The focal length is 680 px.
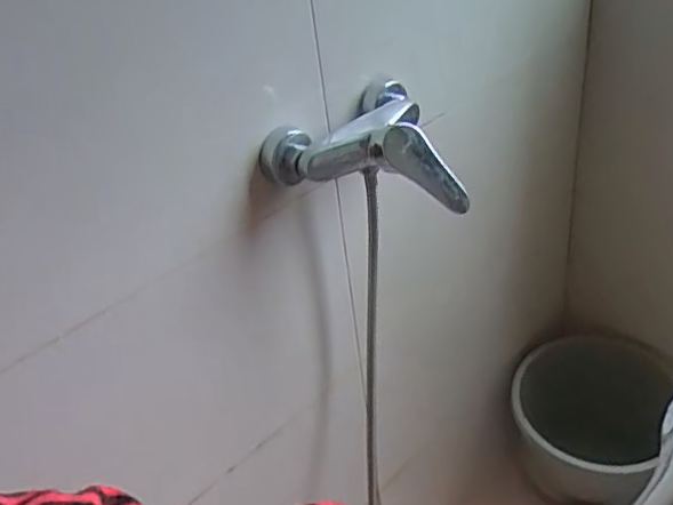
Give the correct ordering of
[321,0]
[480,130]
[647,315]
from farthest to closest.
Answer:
1. [647,315]
2. [480,130]
3. [321,0]

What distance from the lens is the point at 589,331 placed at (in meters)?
1.252

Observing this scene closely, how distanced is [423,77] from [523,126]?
0.306 m

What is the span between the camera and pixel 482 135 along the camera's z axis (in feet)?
3.492

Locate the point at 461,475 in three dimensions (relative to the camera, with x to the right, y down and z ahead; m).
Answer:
(0.224, 0.403, 1.212)

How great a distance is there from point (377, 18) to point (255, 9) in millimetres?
188

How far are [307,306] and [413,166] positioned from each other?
0.832 ft

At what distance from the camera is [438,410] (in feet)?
3.704

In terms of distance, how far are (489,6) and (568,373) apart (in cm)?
65.8

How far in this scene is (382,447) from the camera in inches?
40.94

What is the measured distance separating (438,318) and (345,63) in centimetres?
43.3

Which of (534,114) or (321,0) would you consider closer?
(321,0)

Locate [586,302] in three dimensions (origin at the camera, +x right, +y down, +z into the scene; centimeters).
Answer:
(46.5, 9.2, 123.6)

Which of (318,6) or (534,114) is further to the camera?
(534,114)

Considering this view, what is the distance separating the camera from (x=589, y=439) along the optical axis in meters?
1.159

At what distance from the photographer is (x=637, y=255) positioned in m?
1.141

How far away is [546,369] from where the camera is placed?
1.206 meters

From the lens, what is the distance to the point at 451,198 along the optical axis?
0.713m

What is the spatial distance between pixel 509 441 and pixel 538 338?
8.01 inches

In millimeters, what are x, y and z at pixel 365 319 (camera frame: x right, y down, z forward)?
(37, 86, 869)

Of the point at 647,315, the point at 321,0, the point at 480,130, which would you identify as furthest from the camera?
the point at 647,315

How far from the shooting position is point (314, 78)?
0.798 m
